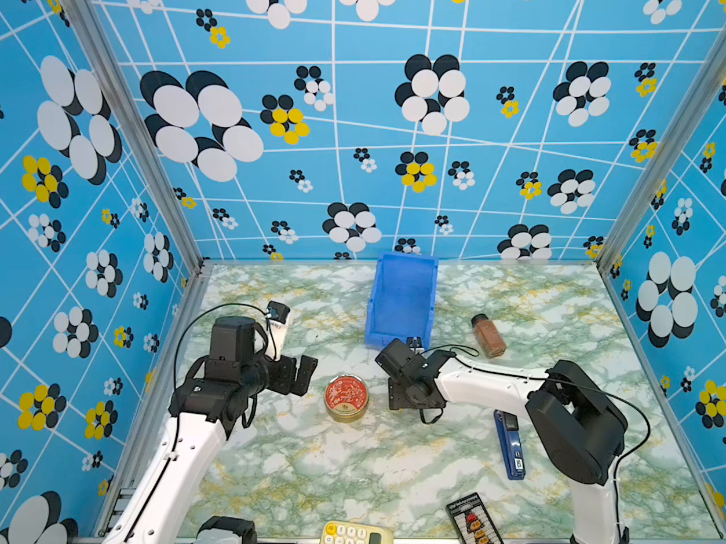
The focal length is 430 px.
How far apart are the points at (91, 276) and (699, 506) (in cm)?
125.2
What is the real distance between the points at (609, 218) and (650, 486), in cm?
67.4
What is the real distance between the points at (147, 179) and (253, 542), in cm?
82.7
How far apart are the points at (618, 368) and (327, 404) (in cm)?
68.2
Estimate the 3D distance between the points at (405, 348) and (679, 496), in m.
0.612
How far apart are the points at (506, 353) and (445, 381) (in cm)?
42.6
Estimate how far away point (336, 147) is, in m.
1.005
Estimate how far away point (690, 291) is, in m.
0.929
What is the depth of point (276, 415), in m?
0.937
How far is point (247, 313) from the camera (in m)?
1.116
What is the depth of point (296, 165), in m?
1.026
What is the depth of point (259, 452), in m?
0.885
